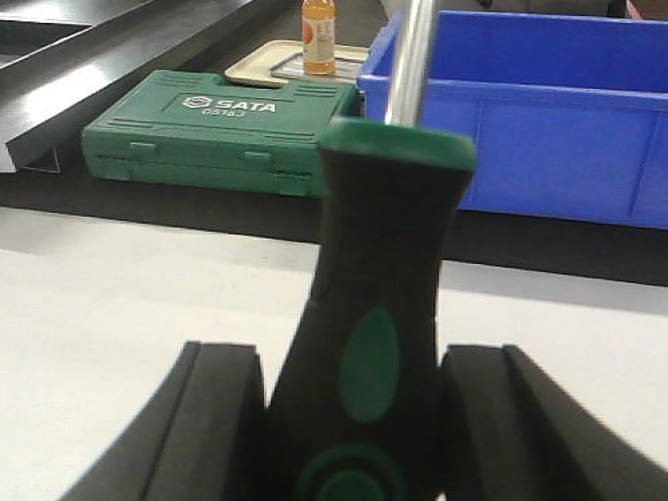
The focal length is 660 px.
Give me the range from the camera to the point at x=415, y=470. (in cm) about 10.0 cm
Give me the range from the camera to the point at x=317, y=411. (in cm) about 9.9 cm
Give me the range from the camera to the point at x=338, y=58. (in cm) about 134.4 cm
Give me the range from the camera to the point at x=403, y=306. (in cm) about 9.8 cm
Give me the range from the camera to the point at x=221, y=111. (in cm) about 93.7 cm
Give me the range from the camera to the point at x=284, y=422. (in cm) about 10.1 cm
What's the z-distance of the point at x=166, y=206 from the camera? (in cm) about 90.0 cm
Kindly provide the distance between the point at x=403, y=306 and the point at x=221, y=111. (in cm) about 88.1 cm
